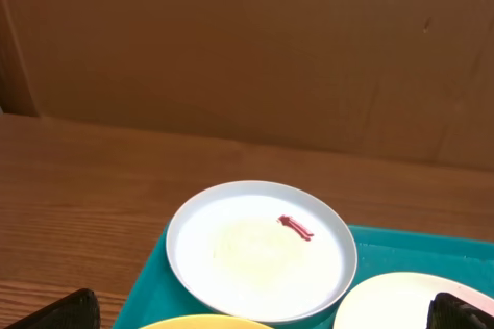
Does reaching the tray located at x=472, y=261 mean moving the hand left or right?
Right!
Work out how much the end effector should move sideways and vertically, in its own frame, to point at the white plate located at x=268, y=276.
Shift 4 millimeters right and 146 millimeters down.
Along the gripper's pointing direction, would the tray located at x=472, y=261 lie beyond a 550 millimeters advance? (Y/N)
N
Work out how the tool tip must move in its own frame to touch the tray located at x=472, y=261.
Move the gripper 232 millimeters right, 166 millimeters down and 229 millimeters forward.
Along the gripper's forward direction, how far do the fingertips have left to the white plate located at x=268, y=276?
Still 183 millimeters.
